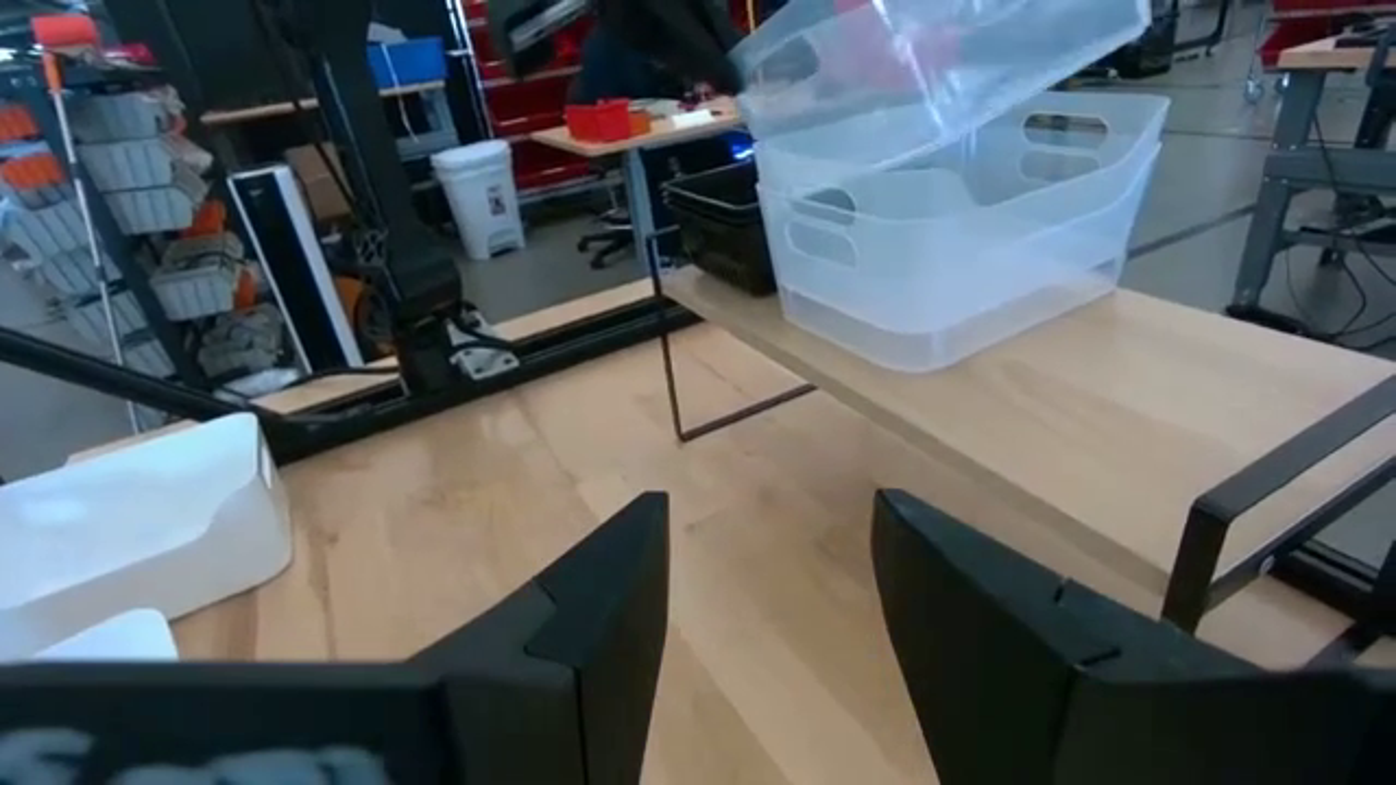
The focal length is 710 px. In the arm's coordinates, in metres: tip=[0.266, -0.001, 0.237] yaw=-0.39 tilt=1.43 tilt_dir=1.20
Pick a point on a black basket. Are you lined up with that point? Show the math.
Black basket: at (709, 219)
Where the gripper would land if lowered straight down: below the image
Gap right in the image ~ -0.012 m
Gap up in the image ~ 0.373 m
Image right, in the arm's axes = (cos(yaw), sin(yaw)) = (cos(-0.39), sin(-0.39)) = (0.925, -0.380)
Image up, in the arm's axes = (-sin(yaw), cos(yaw)) = (0.380, 0.925)
Move = gap right * image right + gap up * image up = -0.012 * (0.925, -0.380) + 0.373 * (0.380, 0.925) = (0.131, 0.350) m
New position = tip + move = (0.266, -0.001) + (0.131, 0.350) = (0.397, 0.349) m
Distance to move = sqrt(0.131**2 + 0.350**2) = 0.374 m
Lined up (within 0.02 m)? 0.374 >= 0.02, so no
